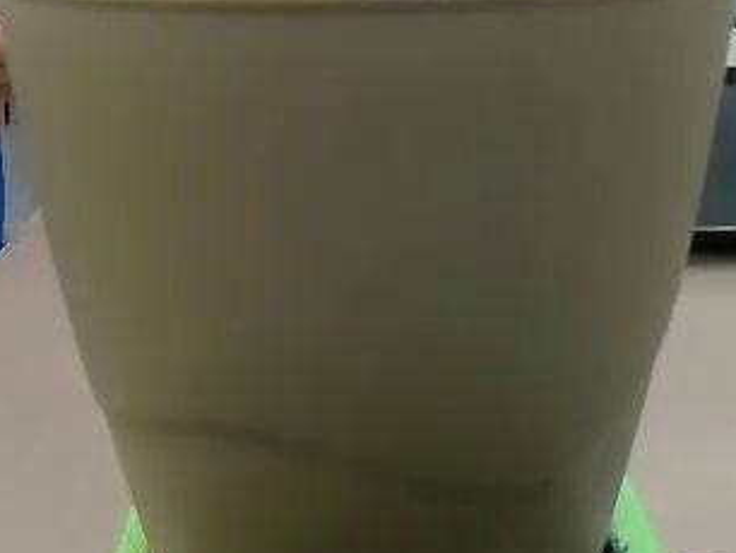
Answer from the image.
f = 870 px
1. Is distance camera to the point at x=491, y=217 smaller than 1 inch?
No
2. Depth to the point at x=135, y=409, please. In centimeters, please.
8.3 centimeters
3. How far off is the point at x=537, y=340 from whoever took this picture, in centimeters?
7.3 centimeters
